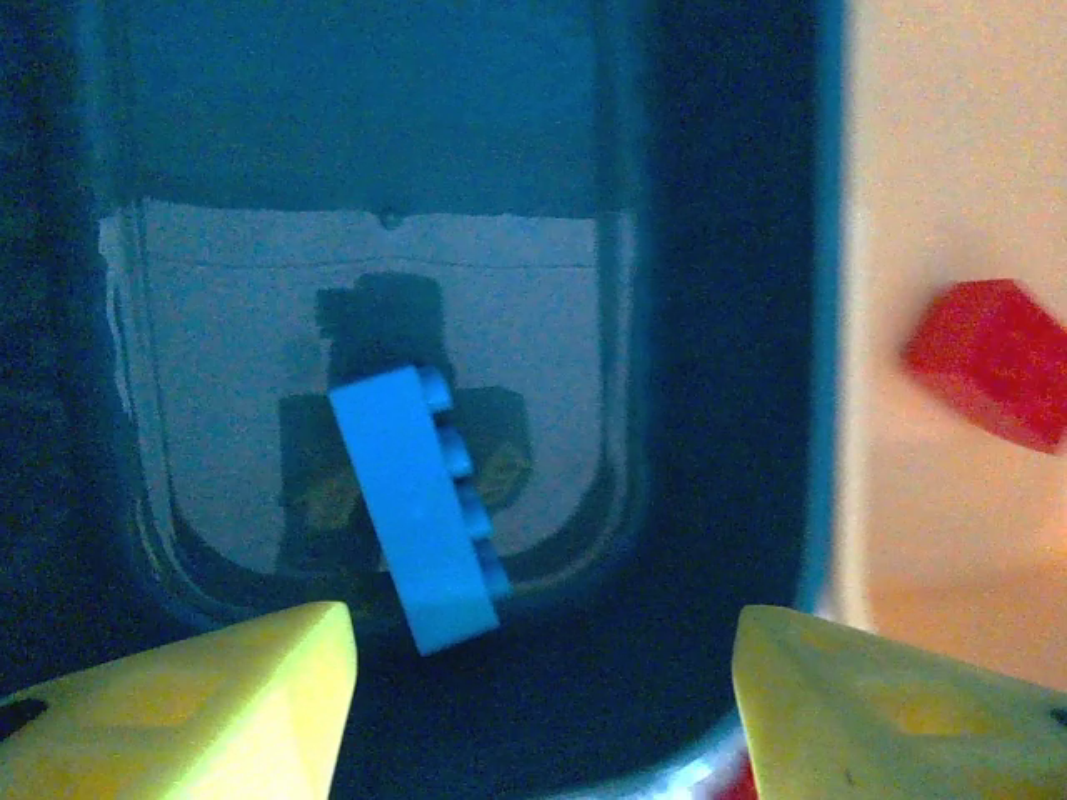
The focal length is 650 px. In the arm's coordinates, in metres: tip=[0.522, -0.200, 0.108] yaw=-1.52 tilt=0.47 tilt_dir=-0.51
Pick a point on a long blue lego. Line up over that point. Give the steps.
Long blue lego: at (412, 465)
Going straight down, the gripper lands at: (478, 530)
Gap right in the image: about -0.014 m
Gap up in the image: about 0.017 m
Image right, in the arm's axes = (cos(yaw), sin(yaw)) = (cos(-1.52), sin(-1.52)) = (0.051, -0.999)
Image up, in the arm's axes = (-sin(yaw), cos(yaw)) = (0.999, 0.051)
Move = gap right * image right + gap up * image up = -0.014 * (0.051, -0.999) + 0.017 * (0.999, 0.051) = (0.016, 0.015) m
New position = tip + move = (0.522, -0.200) + (0.016, 0.015) = (0.538, -0.185) m
Distance to move = sqrt(0.016^2 + 0.015^2) = 0.022 m
Lined up before the move (within 0.02 m)? 0.022 >= 0.02, so no
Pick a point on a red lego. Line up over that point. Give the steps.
Red lego: at (987, 349)
Going straight down, the gripper lands at: (478, 530)
Gap right in the image: about 0.146 m
Gap up in the image: about 0.042 m
Image right, in the arm's axes = (cos(yaw), sin(yaw)) = (cos(-1.52), sin(-1.52)) = (0.051, -0.999)
Image up, in the arm's axes = (-sin(yaw), cos(yaw)) = (0.999, 0.051)
Move = gap right * image right + gap up * image up = 0.146 * (0.051, -0.999) + 0.042 * (0.999, 0.051) = (0.049, -0.144) m
New position = tip + move = (0.522, -0.200) + (0.049, -0.144) = (0.571, -0.344) m
Distance to move = sqrt(0.049^2 + (-0.144)^2) = 0.152 m
Lined up before the move (within 0.02 m)? 0.152 >= 0.02, so no
